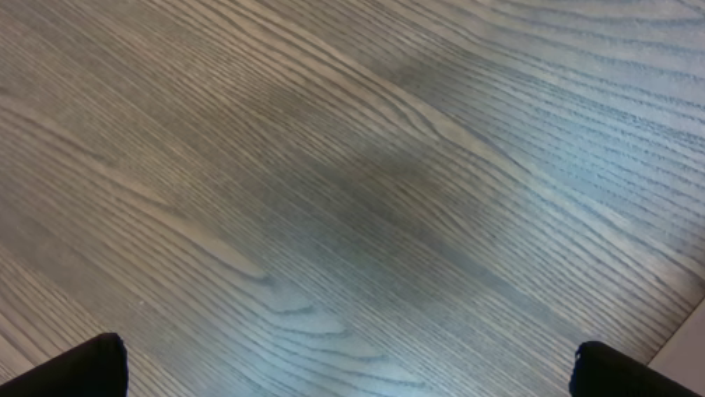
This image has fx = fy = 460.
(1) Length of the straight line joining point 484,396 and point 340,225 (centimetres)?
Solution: 15.2 centimetres
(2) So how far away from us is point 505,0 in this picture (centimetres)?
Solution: 28.1 centimetres
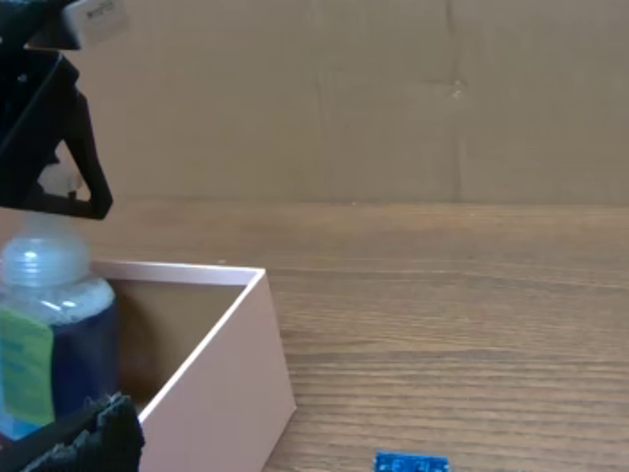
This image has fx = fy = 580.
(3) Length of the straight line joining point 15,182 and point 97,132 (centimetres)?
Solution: 51.6 centimetres
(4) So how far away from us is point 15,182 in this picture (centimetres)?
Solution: 28.1 centimetres
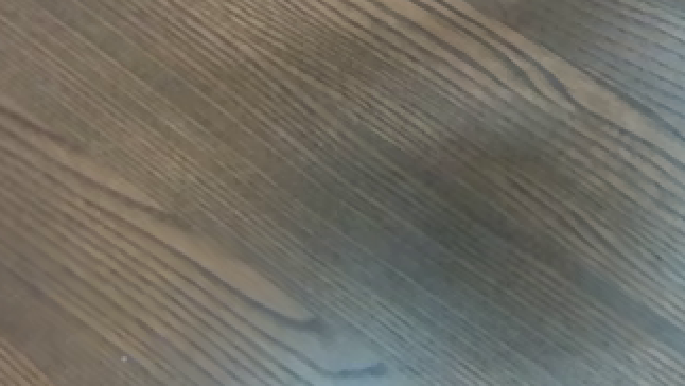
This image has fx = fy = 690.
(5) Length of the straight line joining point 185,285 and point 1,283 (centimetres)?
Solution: 11.4 centimetres
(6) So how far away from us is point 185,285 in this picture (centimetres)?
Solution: 36.3 centimetres
